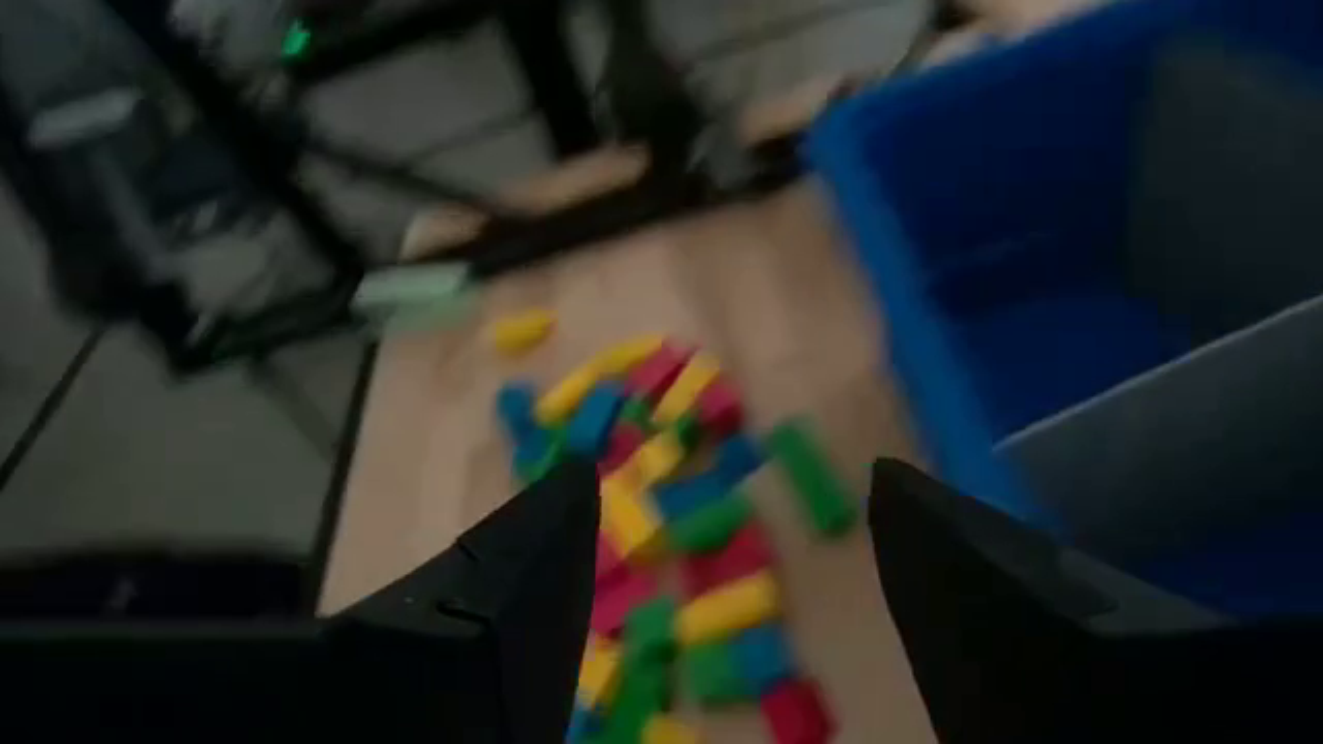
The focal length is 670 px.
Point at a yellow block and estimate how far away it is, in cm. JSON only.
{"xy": [741, 602], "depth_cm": 39.6}
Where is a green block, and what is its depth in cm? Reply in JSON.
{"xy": [792, 445], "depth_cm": 47.7}
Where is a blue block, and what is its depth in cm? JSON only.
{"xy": [759, 649], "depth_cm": 37.4}
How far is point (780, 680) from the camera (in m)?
0.37
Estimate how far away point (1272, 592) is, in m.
0.33
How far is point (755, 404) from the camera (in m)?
0.53
